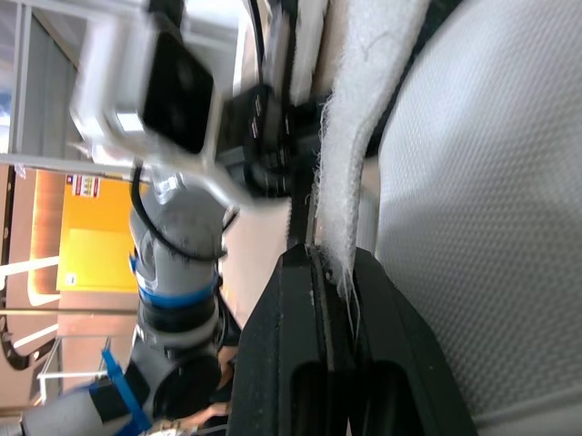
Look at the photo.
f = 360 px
### Is point (258,120) further away from the camera than point (523,331)? Answer yes or no.
Yes

### Is point (182,71) further away from the camera than point (439,256)? Answer yes or no.
Yes

### Is point (471,252) further away from the camera than point (168,287)? Answer yes or no.
No

### Can you measure point (175,262) to point (182,71)? A rough figure will do.
6 in

### Compute the depth of point (175,262) in camera coordinates. A rough figure will do.
9 in

### Quick check: how far is point (523,331) from point (258,120)? A rough figure will do.
5 in

### In three-dimensional space, how far apart are point (471,252) and point (168,287)? A rough figure will do.
8 in

